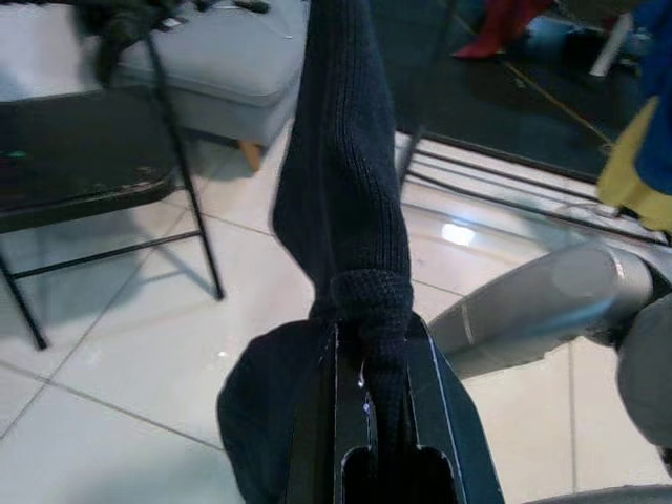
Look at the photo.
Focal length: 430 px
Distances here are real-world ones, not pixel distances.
- straight-line distance point [447, 293] to point [331, 208]: 98.6 centimeters.
- estimated 3D distance, point [242, 216] to point [113, 344]: 43.0 centimeters.
- point [242, 216] distance from viewpoint: 111.5 centimeters.
- range to point [113, 344]: 88.1 centimeters.
- point [654, 192] distance from viewpoint: 92.2 centimeters.
